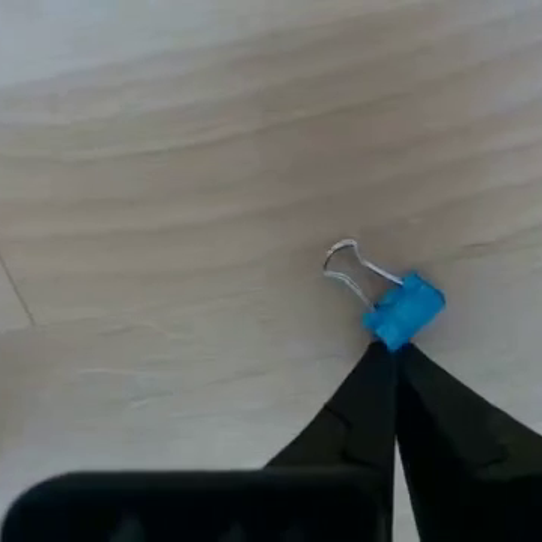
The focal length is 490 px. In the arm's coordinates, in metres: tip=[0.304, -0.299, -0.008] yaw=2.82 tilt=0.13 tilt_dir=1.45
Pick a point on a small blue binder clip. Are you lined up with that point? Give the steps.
Small blue binder clip: pixel (399, 312)
Where the gripper would land: (387, 361)
Error right in the image ~ 0.002 m
Error up in the image ~ 0.016 m
Image right, in the arm's axes = (cos(yaw), sin(yaw)) = (cos(2.82), sin(2.82)) = (-0.949, 0.316)
Image up, in the arm's axes = (-sin(yaw), cos(yaw)) = (-0.316, -0.949)
Move = error right * image right + error up * image up = 0.002 * (-0.949, 0.316) + 0.016 * (-0.316, -0.949) = (-0.007, -0.015) m
Goal = tip + move = (0.304, -0.299) + (-0.007, -0.015) = (0.297, -0.314) m
Length of the move = sqrt((-0.007)**2 + (-0.015)**2) = 0.017 m
Lined up (within 0.02 m)? 0.017 < 0.02, so yes
